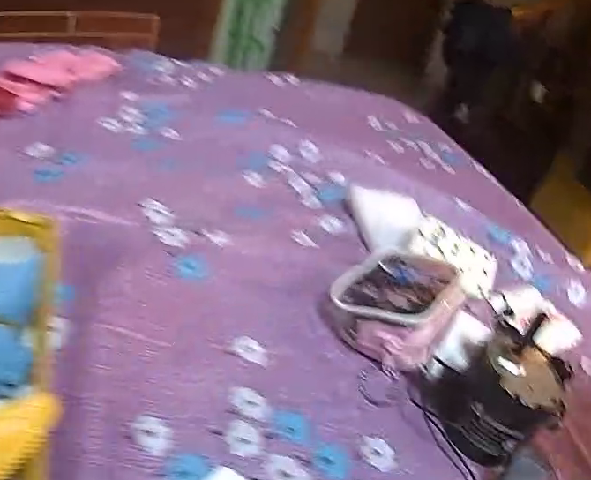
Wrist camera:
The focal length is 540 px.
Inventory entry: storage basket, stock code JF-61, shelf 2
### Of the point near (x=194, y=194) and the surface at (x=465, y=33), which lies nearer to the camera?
The point near (x=194, y=194)

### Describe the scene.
A surface covered with a purple floral cloth fills most of the view. On the right sit an open pink container, some white items and a black cylindrical object, while a yellow-edged holder with blue and yellow things is on the left. Pink fabric lies at the upper left, and the background is dim and blurry.

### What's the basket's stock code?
JF-61

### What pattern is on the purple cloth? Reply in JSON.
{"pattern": "floral", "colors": ["white", "blue"]}

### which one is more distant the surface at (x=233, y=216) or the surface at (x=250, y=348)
The surface at (x=233, y=216)

